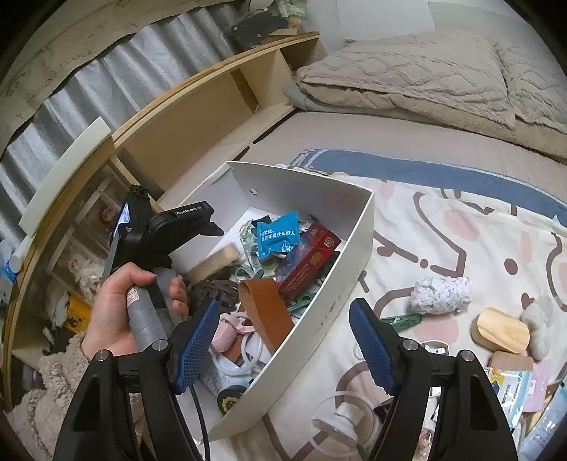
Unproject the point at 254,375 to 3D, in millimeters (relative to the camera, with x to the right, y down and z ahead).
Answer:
(-37, 153, 221)

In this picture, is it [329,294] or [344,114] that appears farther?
[344,114]

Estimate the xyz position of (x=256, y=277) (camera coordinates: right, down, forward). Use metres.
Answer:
(-0.043, 0.049, 0.321)

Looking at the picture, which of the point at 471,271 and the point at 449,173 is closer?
the point at 471,271

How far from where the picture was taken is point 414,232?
0.28 metres

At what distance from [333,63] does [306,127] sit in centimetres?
26.5

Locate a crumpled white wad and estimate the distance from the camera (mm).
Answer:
[441, 294], 184 mm

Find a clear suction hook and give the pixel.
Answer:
[343, 422]

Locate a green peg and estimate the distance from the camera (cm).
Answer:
(400,321), 21.1 cm

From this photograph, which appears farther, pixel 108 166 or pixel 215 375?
pixel 108 166

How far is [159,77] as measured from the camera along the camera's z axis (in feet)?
1.81

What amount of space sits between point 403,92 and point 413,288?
1.813ft

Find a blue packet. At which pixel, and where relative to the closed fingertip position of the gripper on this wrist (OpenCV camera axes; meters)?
(279,237), offset (-0.009, -0.046, 0.177)

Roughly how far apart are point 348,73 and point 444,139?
0.36 m

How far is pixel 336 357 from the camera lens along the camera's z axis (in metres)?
0.23

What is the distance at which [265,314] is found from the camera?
23.0 centimetres

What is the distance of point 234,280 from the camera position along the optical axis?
0.32m

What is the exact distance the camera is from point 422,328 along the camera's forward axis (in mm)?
203

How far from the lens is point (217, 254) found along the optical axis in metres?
0.34

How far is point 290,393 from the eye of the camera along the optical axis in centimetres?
21.8

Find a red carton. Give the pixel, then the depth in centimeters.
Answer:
(308,258), 23.8 centimeters

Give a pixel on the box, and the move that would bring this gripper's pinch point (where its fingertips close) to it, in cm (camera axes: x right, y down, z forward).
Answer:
[340, 283], offset (5.3, 0.3, 8.2)

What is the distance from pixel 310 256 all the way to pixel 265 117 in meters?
0.75
